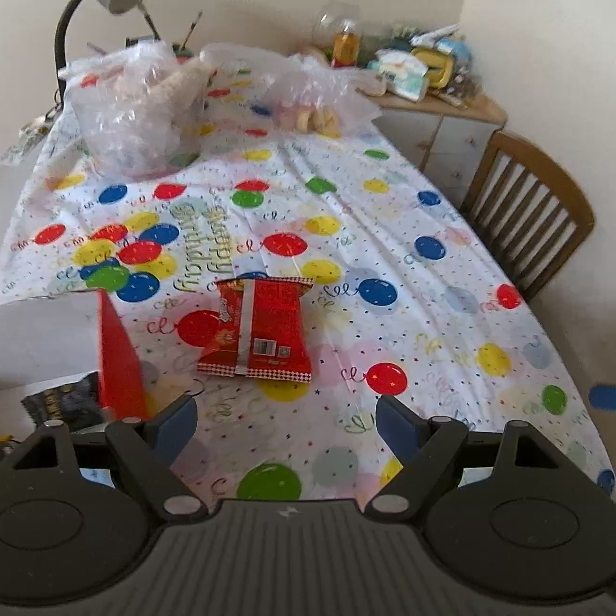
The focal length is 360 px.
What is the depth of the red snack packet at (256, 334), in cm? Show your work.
Actual span ≈ 9.8 cm
Edge pixels: (253, 378), (262, 277)
Apparent span = sqrt((262 - 253)^2 + (378 - 277)^2) = 101 px
Depth = focal length * actual span / apparent span = 360 * 9.8 / 101 = 34.9 cm
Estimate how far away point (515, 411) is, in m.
0.319
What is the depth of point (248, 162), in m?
0.523
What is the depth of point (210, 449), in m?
0.276
